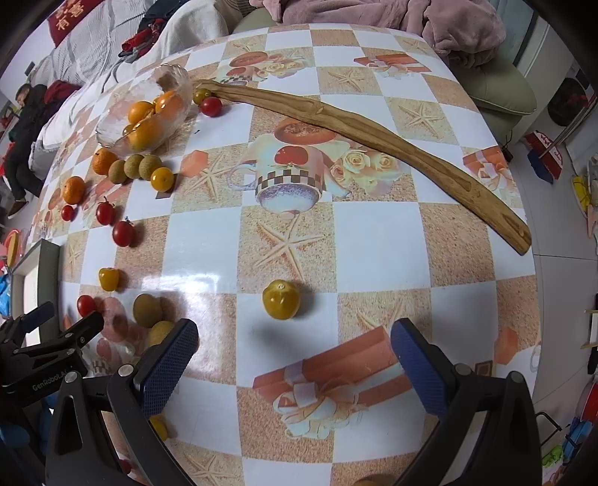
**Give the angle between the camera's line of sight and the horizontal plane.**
72°.

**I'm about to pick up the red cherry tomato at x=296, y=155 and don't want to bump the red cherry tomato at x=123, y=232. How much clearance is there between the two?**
134 mm.

